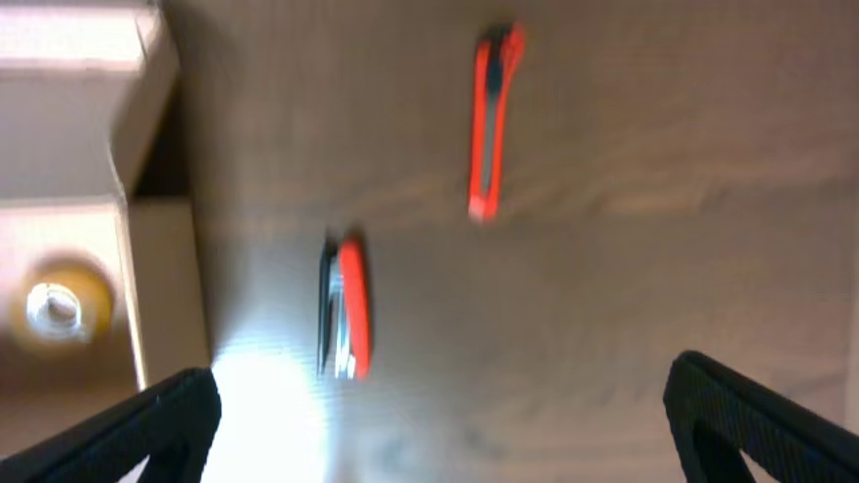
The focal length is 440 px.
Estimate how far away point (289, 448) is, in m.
0.36
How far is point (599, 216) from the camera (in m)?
0.38
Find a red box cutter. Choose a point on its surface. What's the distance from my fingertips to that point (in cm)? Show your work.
Where the fingertips would meet: pixel (424, 399), depth ~ 9.5 cm
Red box cutter: pixel (344, 302), depth ~ 33.3 cm
Forward = object depth - fingertip depth = 33.3 - 9.5 = 23.8 cm
Right of the fingertips ~ -6.2 cm
Down from the fingertips ~ 1.3 cm
Total distance = sqrt(forward**2 + right**2 + down**2) = sqrt(23.8**2 + (-6.2)**2 + 1.3**2) = 24.6 cm
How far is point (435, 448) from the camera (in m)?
0.38
